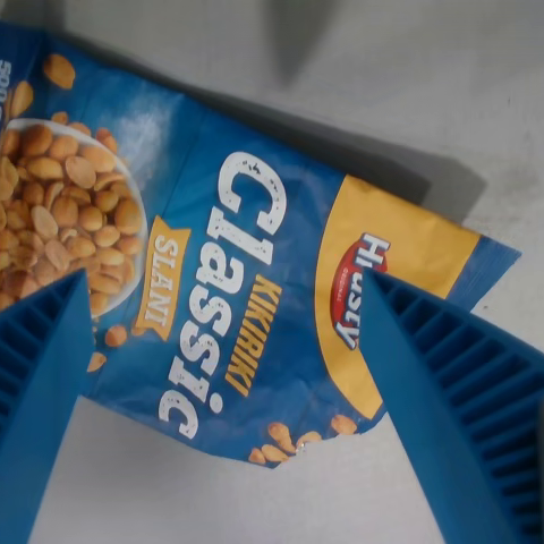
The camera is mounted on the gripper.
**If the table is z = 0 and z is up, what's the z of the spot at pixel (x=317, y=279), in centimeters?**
It's 2.4 cm up.

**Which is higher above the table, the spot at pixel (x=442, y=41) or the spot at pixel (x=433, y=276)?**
The spot at pixel (x=433, y=276) is higher.

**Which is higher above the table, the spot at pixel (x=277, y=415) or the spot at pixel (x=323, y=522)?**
The spot at pixel (x=277, y=415) is higher.

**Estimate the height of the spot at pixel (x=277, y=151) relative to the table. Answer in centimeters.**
Its height is 1.8 cm.

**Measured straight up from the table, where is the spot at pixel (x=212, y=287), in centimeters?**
It's 1.6 cm up.

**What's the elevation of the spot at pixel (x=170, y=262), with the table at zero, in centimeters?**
It's 1.5 cm up.

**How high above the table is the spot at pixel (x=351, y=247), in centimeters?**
It's 2.6 cm up.

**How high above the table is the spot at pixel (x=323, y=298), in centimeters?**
Its height is 2.5 cm.

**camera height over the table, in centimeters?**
It's 27.5 cm up.

